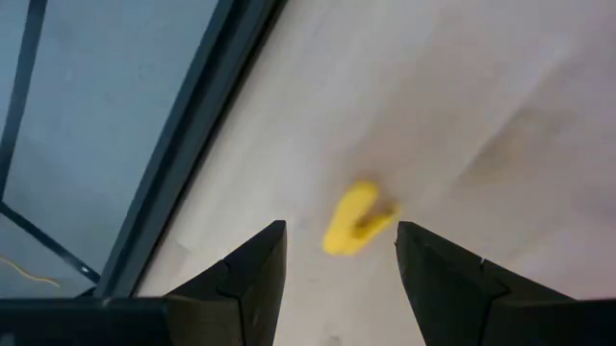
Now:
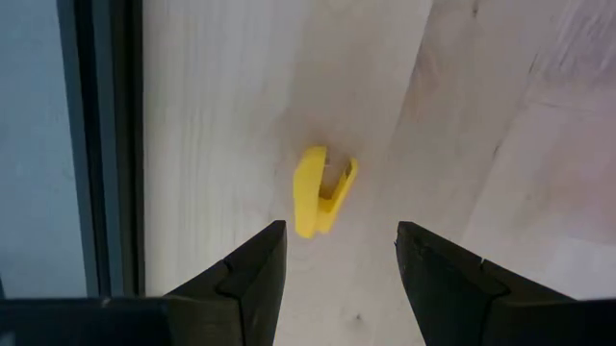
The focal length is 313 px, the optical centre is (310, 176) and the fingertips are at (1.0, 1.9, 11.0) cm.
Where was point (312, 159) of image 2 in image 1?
[363, 193]
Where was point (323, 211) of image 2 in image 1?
[353, 236]
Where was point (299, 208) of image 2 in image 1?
[333, 228]
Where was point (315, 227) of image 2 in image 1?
[342, 248]
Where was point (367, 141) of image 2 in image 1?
[415, 195]
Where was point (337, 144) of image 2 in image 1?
[389, 187]
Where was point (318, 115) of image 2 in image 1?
[382, 158]
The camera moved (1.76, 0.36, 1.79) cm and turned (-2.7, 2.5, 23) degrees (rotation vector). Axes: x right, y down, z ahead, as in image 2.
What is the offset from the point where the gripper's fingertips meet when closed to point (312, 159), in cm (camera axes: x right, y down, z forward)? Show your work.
Match in image 1: (363, 193)
Lens distortion: small
Corrected for the turn = (363, 193) rotated by (2.7, -2.5, -23) degrees = (349, 159)
Parallax in x = 349 − 312 = 37 px
Pixels from centre = 349 − 310 = 39 px
Depth = (focal length × move right − pixels from centre × move ahead) ÷ parallax = (313 × 1.76 − 39 × 1.79) ÷ 37 = (550.88 − 69.81) ÷ 37 = 481.07 ÷ 37 = 13.0 cm
Right of the camera = (x − centre x) × depth ÷ focal length = (312 − 310) × 13.0 ÷ 313 = 0.1 cm
Down from the camera = (y − centre y) × depth ÷ focal length = (159 − 176) × 13.0 ÷ 313 = -0.7 cm
Offset = (right, down, depth) − fingertips = (0.1, -0.7, 13.0) − (1.0, 1.9, 11.0) = (-0.9, -2.6, 2.0) cm
Between the fingers? no
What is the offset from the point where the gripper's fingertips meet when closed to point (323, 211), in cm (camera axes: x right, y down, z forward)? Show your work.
Match in image 1: (353, 236)
Lens distortion: small
Corrected for the turn = (353, 236) rotated by (2.7, -2.5, -23) degrees = (356, 202)
Parallax in x = 356 − 323 = 33 px
Pixels from centre = 356 − 310 = 46 px
Depth = (focal length × move right − pixels from centre × move ahead) ÷ parallax = (313 × 1.76 − 46 × 1.79) ÷ 33 = (550.88 − 82.34) ÷ 33 = 468.54 ÷ 33 = 14.2 cm
Right of the camera = (x − centre x) × depth ÷ focal length = (323 − 310) × 14.2 ÷ 313 = 0.6 cm
Down from the camera = (y − centre y) × depth ÷ focal length = (211 − 176) × 14.2 ÷ 313 = 1.6 cm
Offset = (right, down, depth) − fingertips = (0.6, 1.6, 14.2) − (1.0, 1.9, 11.0) = (-0.4, -0.3, 3.2) cm
Between the fingers? no
